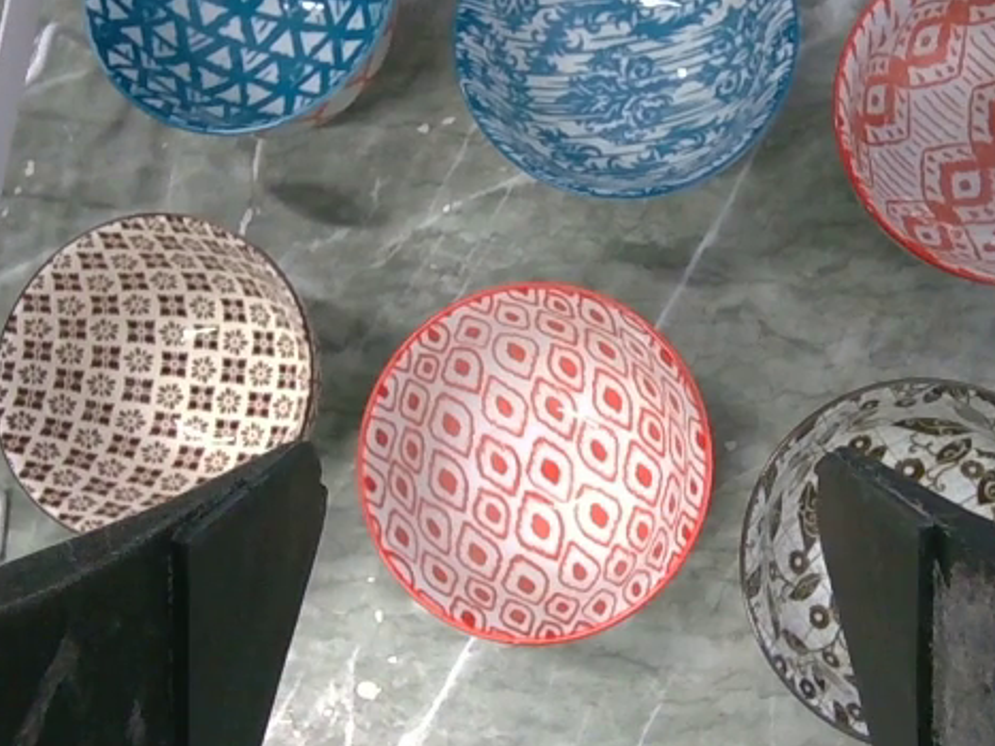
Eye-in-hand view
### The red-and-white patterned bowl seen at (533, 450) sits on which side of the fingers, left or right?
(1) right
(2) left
2

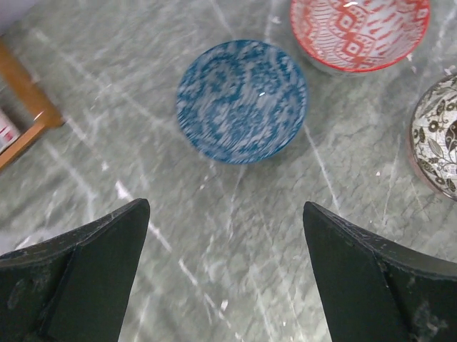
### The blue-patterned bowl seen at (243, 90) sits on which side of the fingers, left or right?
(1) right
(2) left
1

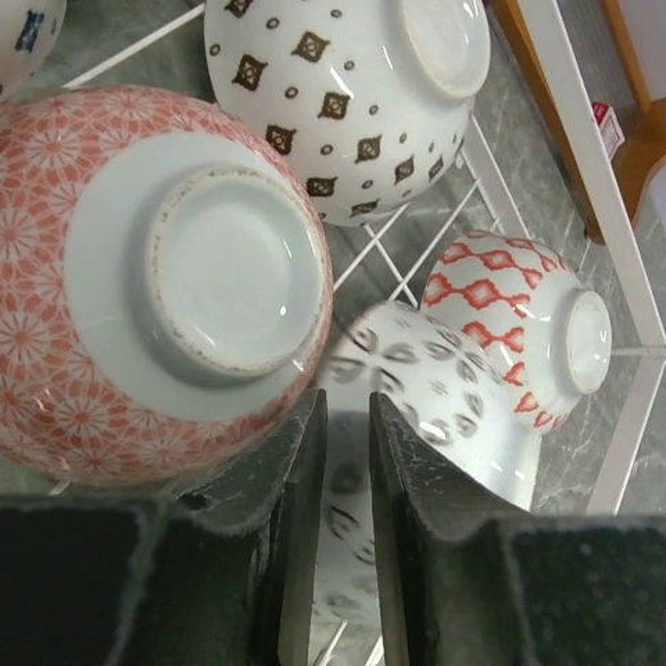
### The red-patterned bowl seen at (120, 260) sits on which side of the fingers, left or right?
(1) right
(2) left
2

